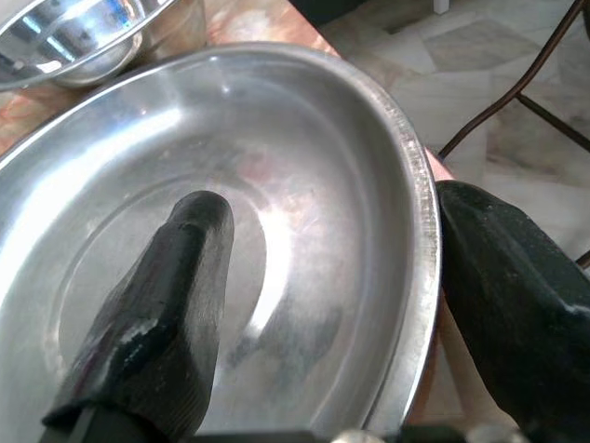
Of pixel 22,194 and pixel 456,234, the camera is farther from pixel 22,194.
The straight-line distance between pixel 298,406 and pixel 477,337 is 0.051 m.
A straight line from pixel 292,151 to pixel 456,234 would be 0.083 m long.
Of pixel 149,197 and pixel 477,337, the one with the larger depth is pixel 149,197.
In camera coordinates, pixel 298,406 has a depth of 0.098 m.
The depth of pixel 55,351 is 0.140 m.
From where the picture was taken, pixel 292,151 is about 0.145 m away.
